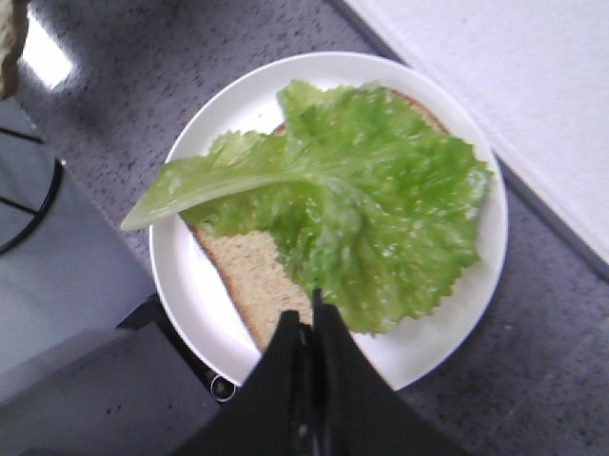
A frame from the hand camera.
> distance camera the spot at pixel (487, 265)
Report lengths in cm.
23.0
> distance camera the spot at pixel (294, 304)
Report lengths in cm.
23.5
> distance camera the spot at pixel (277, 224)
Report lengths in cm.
23.4
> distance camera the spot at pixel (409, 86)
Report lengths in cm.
25.5
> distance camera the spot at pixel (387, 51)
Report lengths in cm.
27.2
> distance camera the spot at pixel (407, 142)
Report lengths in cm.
22.9
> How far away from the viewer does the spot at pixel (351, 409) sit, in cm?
7.2
